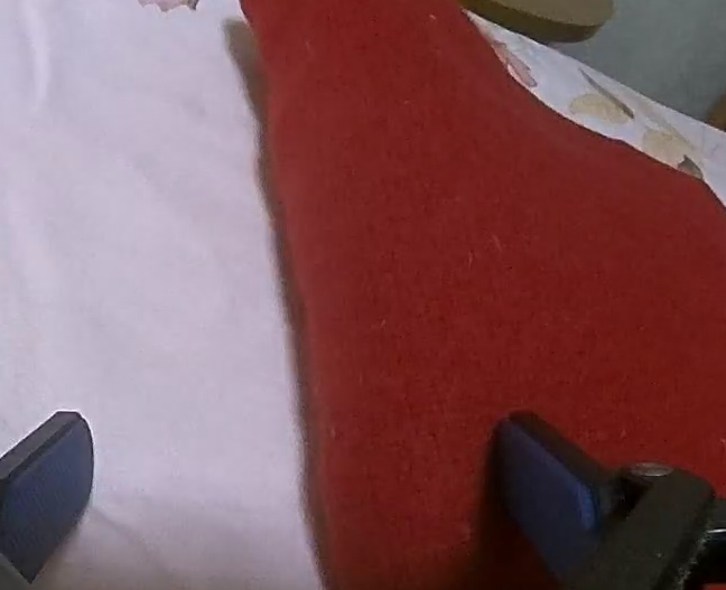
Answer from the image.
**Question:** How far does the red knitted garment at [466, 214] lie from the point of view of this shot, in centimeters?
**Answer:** 18.2 cm

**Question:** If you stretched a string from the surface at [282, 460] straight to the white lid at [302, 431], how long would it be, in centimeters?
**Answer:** Not in frame

